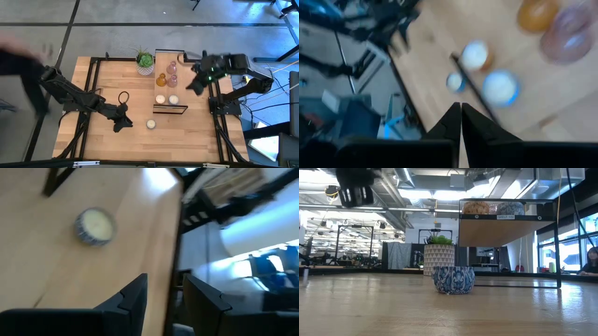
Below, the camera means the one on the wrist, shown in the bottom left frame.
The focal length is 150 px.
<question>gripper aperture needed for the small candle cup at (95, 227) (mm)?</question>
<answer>The small candle cup at (95, 227): about 61 mm.</answer>
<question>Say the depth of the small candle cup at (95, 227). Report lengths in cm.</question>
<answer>About 24.0 cm.</answer>
